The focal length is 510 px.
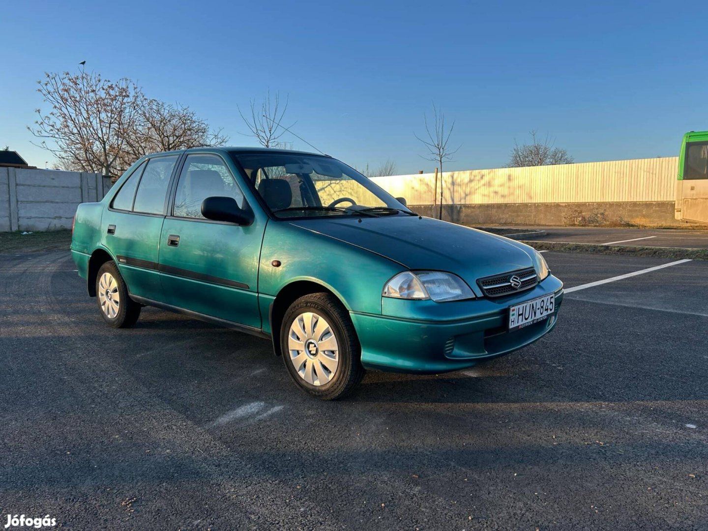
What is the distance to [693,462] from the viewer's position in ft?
7.95

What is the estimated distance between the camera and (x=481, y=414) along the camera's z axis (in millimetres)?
3004

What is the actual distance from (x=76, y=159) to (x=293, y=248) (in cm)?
3073

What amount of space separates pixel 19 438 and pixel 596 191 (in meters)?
26.3

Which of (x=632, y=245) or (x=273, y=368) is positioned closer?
(x=273, y=368)

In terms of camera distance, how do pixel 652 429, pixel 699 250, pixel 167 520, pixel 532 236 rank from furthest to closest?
pixel 532 236 → pixel 699 250 → pixel 652 429 → pixel 167 520

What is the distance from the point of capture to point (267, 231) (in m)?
3.46

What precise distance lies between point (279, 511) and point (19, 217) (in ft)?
71.5

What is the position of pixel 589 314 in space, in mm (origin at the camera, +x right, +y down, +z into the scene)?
(2566, 532, 5527)

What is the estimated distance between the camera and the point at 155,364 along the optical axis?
396 cm

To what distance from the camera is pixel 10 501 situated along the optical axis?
84.4 inches

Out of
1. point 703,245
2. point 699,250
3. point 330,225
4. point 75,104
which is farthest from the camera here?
point 75,104

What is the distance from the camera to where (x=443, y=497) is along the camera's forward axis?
2170 mm

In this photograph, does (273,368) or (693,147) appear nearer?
(273,368)

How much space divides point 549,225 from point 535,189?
7.39 ft

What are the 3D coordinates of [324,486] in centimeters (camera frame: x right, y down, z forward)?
(-13, 99, 226)

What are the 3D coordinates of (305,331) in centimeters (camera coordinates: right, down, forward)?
(-30, 42, 319)

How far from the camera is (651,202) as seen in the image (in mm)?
22906

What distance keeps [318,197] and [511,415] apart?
2.15m

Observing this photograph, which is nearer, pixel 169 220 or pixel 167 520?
pixel 167 520

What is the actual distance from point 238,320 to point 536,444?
212 centimetres

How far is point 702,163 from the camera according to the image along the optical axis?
18219 mm

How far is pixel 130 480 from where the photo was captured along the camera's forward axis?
2.33 meters
